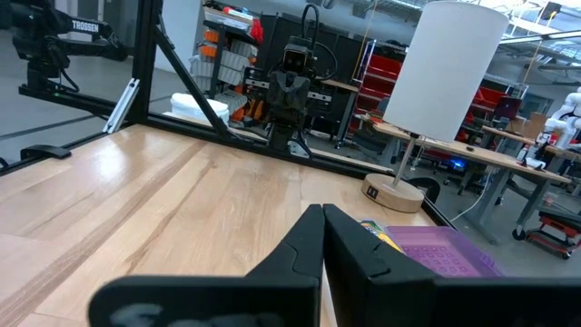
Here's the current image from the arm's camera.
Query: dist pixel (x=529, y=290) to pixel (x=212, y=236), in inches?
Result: 15.1 in
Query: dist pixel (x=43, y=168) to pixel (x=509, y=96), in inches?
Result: 208.6 in
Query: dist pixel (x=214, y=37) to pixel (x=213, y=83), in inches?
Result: 15.0 in
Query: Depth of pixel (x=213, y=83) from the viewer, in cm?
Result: 264.3 cm
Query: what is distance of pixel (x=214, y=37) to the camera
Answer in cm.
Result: 251.2 cm
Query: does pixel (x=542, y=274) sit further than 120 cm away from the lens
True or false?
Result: true
